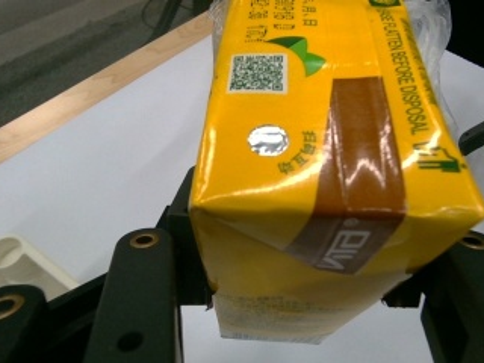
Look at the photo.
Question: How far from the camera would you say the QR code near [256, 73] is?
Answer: roughly 6.5 cm

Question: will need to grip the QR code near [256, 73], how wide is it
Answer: roughly 1.1 cm

